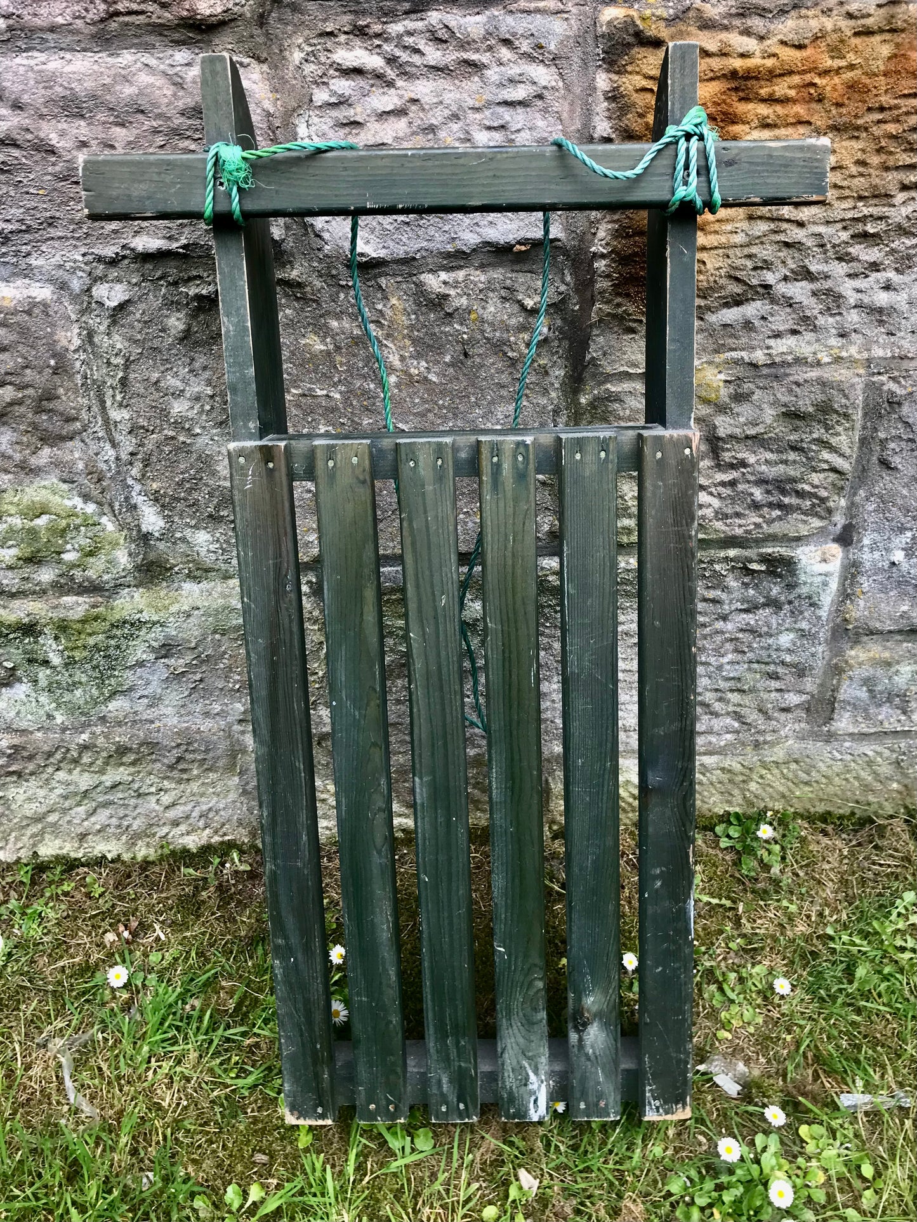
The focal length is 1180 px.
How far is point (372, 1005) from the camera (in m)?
1.094
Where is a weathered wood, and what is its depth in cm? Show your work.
Position in the image: (454, 179)
Opposite edges: (87, 191), (827, 172)
Size in pixels = sqrt((827 - 87)^2 + (191 - 172)^2) = 740 px
Real size ≈ 61.0 cm
Depth = focal length * real size / size in pixels = 1180 * 61.0 / 740 = 97.3 cm
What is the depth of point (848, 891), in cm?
131.5
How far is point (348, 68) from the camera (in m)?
1.120
